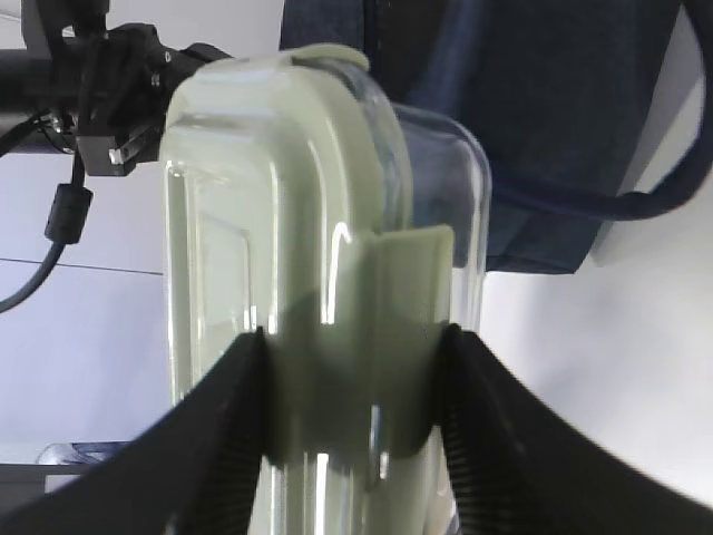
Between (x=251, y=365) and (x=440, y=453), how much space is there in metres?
0.046

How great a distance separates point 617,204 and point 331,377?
0.826ft

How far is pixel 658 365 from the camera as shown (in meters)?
0.331

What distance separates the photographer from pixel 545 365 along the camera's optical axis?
1.351 feet

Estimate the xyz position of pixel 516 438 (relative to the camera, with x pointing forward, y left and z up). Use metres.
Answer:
(0.076, -0.022, -0.026)

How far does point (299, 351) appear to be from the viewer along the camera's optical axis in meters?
0.103

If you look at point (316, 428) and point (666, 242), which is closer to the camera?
point (316, 428)

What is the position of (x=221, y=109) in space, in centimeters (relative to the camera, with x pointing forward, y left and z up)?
(12.4, 3.1, 3.1)

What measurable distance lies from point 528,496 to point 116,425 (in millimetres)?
1163

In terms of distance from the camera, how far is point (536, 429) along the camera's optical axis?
0.078m

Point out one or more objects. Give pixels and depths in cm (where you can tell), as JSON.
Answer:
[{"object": "navy lunch bag", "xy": [536, 135]}, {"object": "lunch box", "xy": [290, 201], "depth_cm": 10.0}]

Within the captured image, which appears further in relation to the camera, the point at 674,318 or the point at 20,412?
the point at 20,412

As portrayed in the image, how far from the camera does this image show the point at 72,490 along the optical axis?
0.214 feet

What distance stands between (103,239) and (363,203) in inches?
36.60

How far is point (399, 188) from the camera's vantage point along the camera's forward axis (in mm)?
102

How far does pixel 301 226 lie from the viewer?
0.100 meters

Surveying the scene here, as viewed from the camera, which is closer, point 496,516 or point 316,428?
point 496,516

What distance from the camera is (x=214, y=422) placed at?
0.080 m
